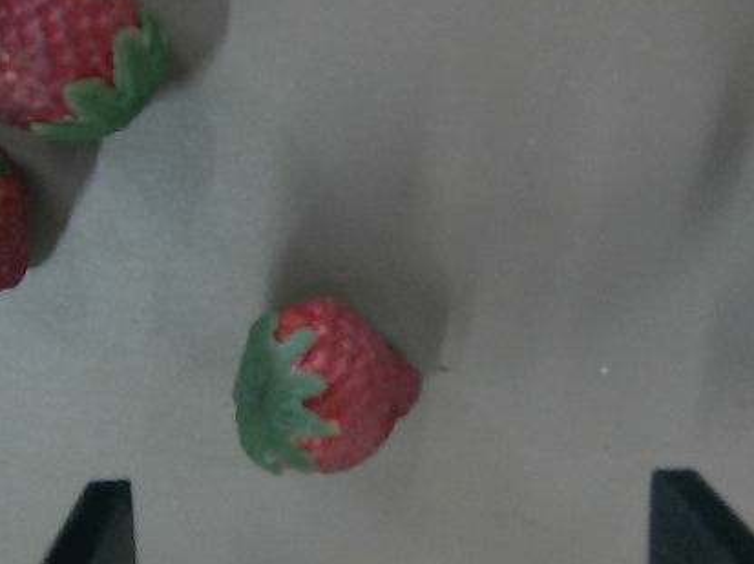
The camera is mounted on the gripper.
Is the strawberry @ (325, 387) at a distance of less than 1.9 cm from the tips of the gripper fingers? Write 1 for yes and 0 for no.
0
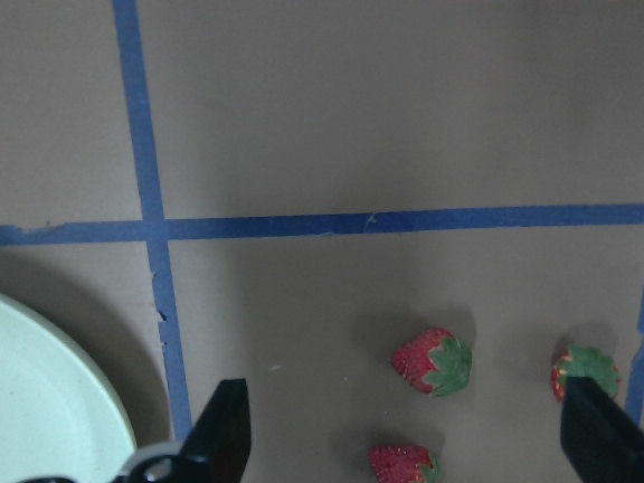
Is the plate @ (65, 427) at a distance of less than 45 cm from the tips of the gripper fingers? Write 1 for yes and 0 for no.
1
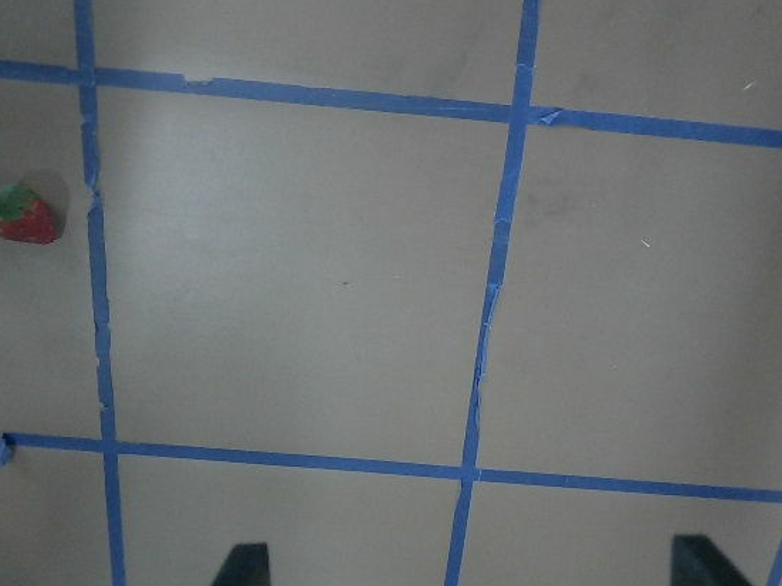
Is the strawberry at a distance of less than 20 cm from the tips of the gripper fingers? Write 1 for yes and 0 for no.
0
